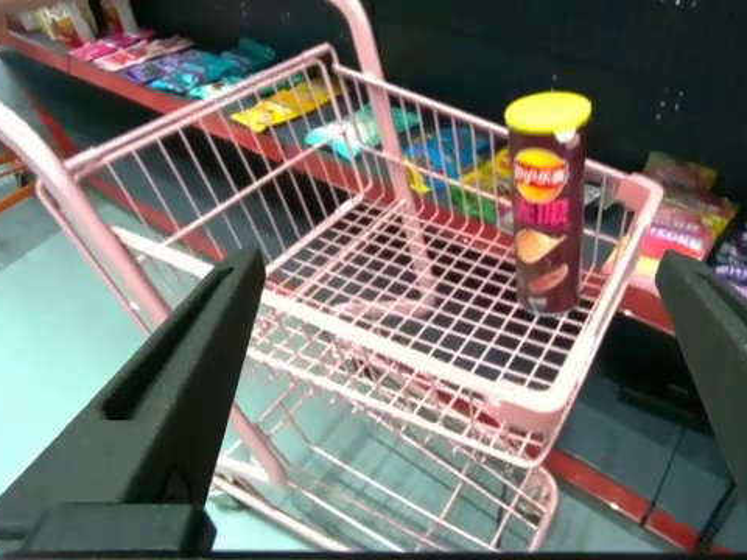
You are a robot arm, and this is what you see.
Question: How wide should I open the fingers to get around the can?
1) 2.9 cm
2) 6.2 cm
3) 13.0 cm
Answer: 2

Question: What's the real length of the can, longest dimension?
1) 12.7 cm
2) 21.7 cm
Answer: 2

Question: What's the distance from my viewpoint to the can?
1) 15.7 cm
2) 66.8 cm
3) 25.5 cm
4) 41.3 cm
Answer: 4

